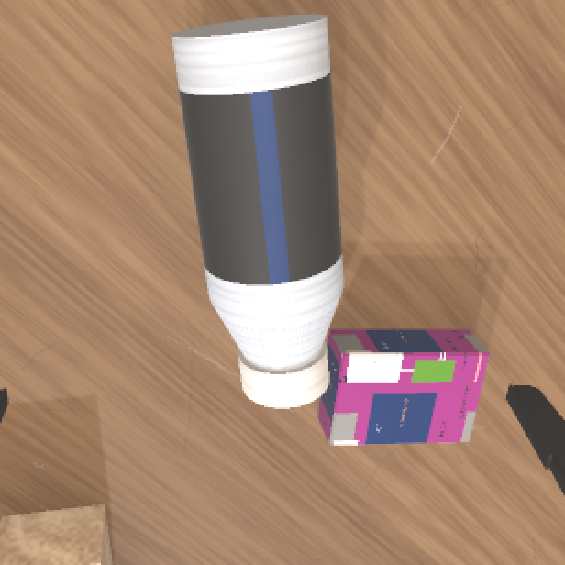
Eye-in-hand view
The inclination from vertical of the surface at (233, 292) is 46°.
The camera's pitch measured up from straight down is 28°.
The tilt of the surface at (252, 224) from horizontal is 21°.
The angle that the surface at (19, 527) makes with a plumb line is 0°.
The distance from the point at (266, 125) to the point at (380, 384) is 11.4 centimetres.
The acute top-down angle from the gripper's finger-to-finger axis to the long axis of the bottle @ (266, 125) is 83°.
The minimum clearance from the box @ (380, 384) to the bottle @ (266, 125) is 0.6 centimetres.
